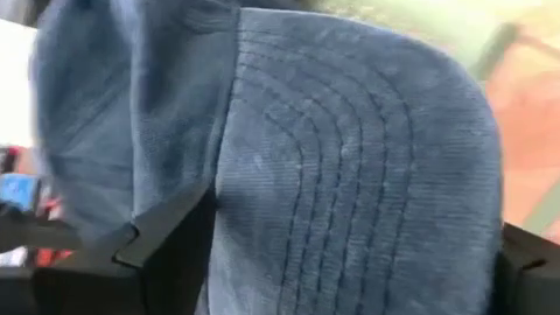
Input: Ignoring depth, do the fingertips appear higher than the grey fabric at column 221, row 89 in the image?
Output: No.
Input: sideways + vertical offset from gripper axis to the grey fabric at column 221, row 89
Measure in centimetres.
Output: It's 2.3 centimetres left and 2.7 centimetres up.
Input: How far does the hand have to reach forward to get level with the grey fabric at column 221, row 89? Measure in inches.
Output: Something like 0.3 inches.
